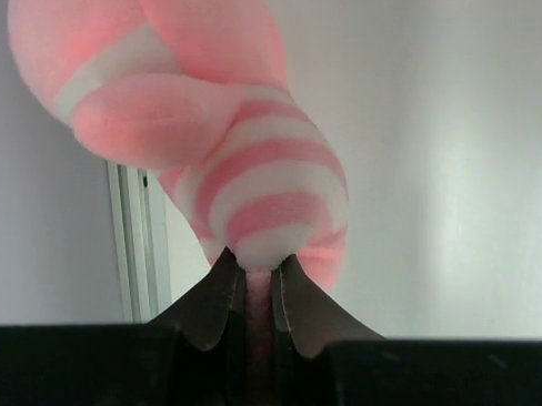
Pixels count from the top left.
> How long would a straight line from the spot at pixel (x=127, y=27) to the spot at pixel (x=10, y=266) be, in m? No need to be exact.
0.22
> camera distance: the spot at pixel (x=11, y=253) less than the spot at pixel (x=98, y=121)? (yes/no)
No.
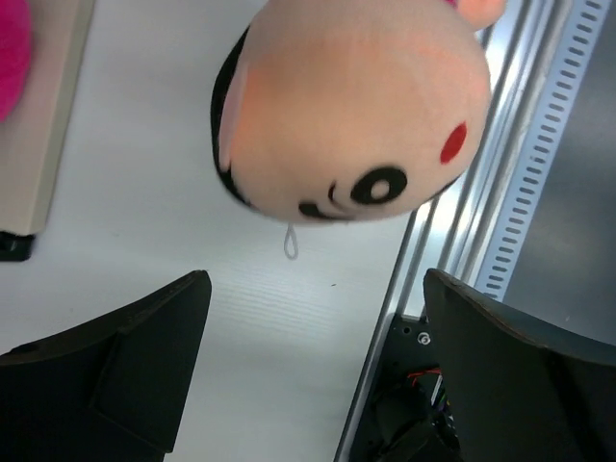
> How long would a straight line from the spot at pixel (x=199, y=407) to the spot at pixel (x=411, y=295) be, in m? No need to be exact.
0.25
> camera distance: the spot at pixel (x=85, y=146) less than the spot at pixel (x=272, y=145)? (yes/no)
No.
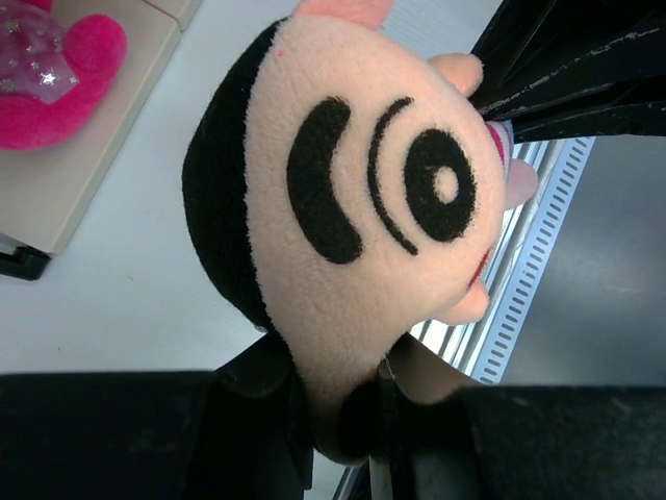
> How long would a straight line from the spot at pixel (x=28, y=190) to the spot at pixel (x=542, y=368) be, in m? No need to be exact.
0.55
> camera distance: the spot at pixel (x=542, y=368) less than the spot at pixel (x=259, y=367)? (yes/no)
No.
